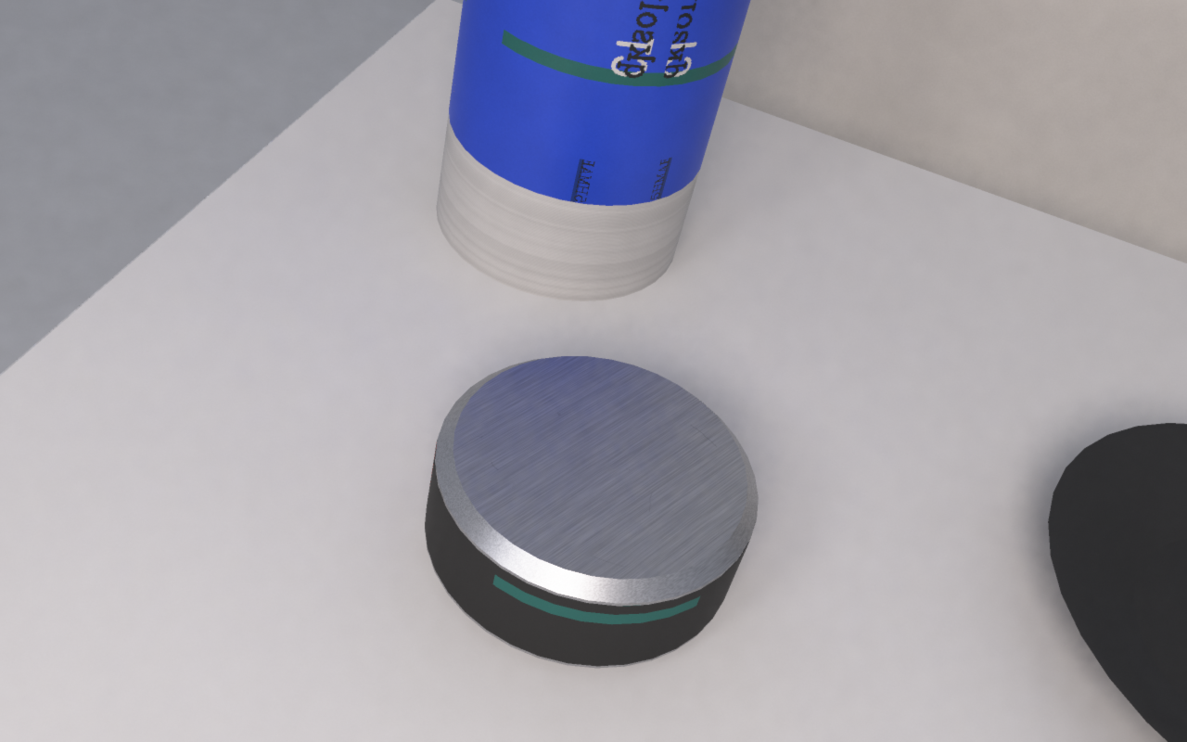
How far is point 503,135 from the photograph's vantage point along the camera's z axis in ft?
1.261

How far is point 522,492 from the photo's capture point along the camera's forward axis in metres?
0.305

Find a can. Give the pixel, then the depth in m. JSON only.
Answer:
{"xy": [588, 510], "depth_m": 0.305}

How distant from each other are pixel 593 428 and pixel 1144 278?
28.6 centimetres

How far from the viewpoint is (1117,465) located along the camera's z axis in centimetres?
38.4

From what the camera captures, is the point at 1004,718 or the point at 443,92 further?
the point at 443,92

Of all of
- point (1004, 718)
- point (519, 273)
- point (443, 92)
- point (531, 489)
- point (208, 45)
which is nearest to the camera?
point (531, 489)

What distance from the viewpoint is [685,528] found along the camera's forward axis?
0.307m

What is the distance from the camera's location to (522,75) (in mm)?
368

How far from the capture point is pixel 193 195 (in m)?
1.601

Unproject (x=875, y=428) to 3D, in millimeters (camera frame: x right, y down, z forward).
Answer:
(91, 18, 402)

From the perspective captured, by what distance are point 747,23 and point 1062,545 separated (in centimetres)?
34.9

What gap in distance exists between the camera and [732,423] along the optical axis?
0.390 m

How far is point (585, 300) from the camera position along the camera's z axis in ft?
1.377

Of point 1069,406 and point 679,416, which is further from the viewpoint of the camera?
point 1069,406

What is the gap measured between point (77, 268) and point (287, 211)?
3.782ft

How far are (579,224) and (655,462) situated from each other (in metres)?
0.105

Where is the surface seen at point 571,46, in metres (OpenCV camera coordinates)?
(-0.006, -0.093, 0.356)
